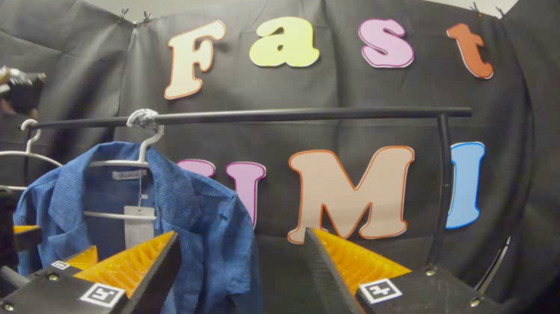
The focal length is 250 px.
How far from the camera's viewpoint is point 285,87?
730 millimetres

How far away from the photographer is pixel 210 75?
2.576 feet

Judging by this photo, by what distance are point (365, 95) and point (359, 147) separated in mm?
199

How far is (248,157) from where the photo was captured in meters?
0.69

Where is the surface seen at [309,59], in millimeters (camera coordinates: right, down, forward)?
(110, -372, 748)

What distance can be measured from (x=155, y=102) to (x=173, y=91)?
0.292ft

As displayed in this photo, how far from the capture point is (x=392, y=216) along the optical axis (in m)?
0.62

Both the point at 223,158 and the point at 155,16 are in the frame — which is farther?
the point at 155,16

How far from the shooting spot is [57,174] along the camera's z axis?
0.24 m

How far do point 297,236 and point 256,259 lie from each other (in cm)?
24.7

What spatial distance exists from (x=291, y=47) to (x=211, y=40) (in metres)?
0.33

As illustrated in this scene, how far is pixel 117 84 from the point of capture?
774 millimetres

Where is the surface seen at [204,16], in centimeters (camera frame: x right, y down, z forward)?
(-32.5, -73.1, 88.0)

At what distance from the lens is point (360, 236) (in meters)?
0.63

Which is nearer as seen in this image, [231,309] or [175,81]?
[231,309]

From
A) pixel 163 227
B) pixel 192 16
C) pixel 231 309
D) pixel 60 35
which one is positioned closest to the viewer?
pixel 163 227

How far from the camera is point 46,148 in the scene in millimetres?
468

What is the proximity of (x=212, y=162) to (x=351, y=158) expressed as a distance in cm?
40.7

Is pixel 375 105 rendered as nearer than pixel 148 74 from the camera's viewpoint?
Yes

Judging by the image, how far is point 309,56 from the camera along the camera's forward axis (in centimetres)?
75.1

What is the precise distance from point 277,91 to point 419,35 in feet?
2.18

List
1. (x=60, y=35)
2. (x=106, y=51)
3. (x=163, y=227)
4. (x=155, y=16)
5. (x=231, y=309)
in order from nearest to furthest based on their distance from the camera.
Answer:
(x=163, y=227), (x=231, y=309), (x=60, y=35), (x=106, y=51), (x=155, y=16)

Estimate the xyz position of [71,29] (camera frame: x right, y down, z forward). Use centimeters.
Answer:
(-79.8, -55.8, 52.9)
